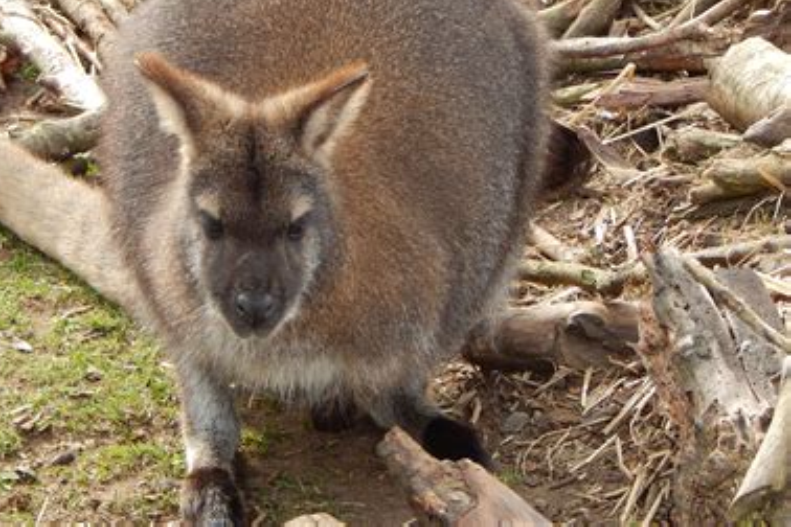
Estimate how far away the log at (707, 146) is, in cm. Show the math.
Edges: (668, 134), (735, 145)
Real size ≈ 23.3 cm
Size in the image = √((735 - 668)² + (145 - 134)²) = 68 px
Focal length ≈ 1730 px
Depth = focal length · real size / size in the image = 1730 · 23.3 / 68 = 592.8 cm
